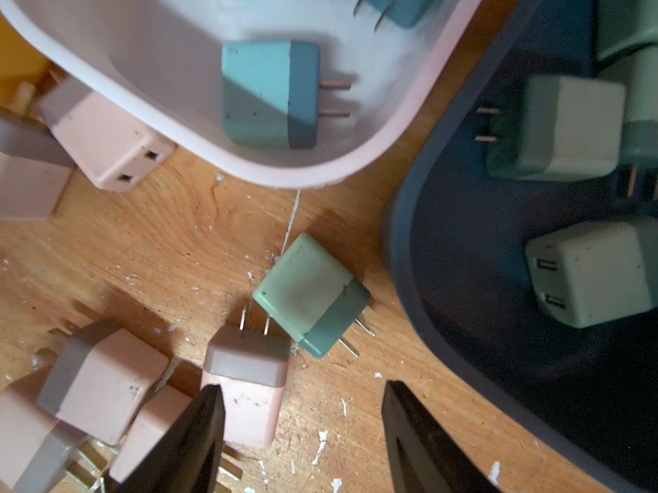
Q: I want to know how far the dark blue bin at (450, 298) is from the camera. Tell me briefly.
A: The camera is separated from the dark blue bin at (450, 298) by 0.164 m.
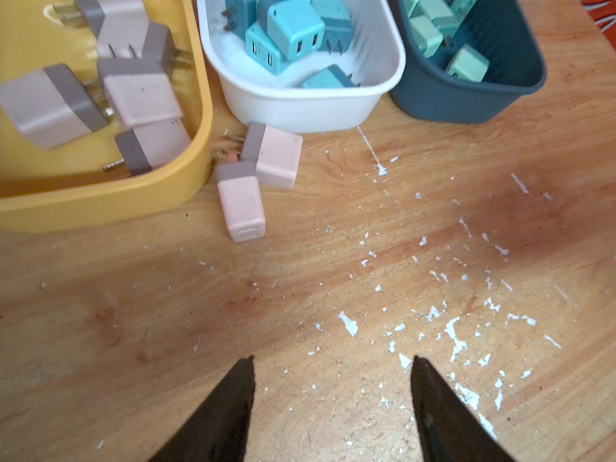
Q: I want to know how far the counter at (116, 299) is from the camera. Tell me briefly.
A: The camera is separated from the counter at (116, 299) by 0.188 m.
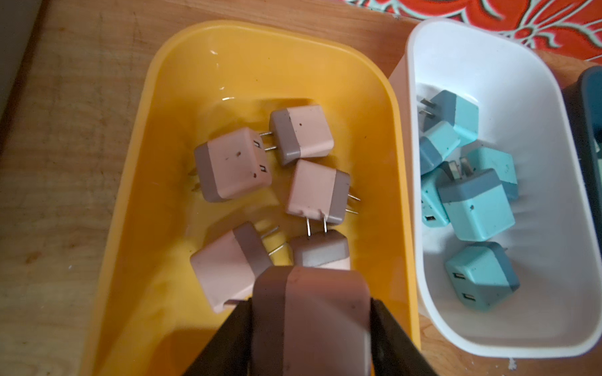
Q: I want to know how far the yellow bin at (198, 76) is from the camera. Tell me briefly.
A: The camera is separated from the yellow bin at (198, 76) by 0.167 m.
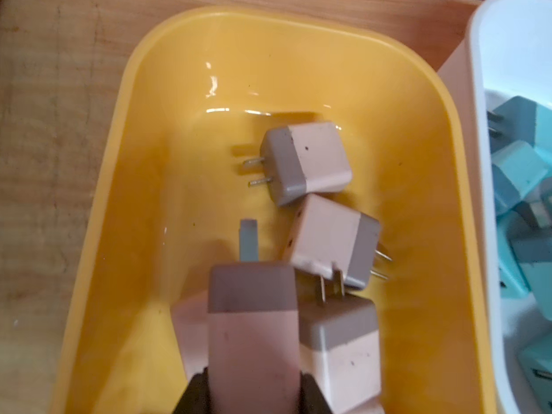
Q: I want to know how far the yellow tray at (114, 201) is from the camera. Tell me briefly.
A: The camera is separated from the yellow tray at (114, 201) by 0.118 m.
